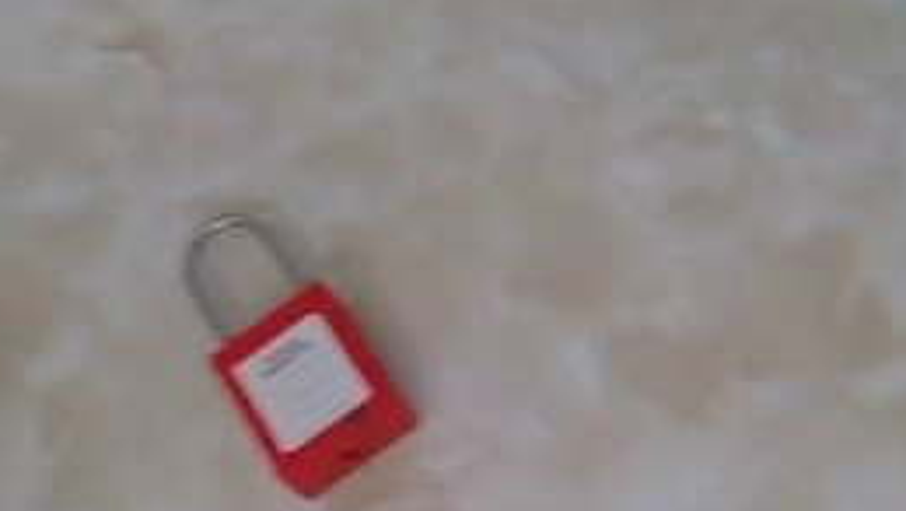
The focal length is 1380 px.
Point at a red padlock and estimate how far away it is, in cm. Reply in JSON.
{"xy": [316, 393], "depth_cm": 36.6}
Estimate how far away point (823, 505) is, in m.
0.344
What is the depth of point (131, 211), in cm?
42.2
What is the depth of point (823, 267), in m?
0.361
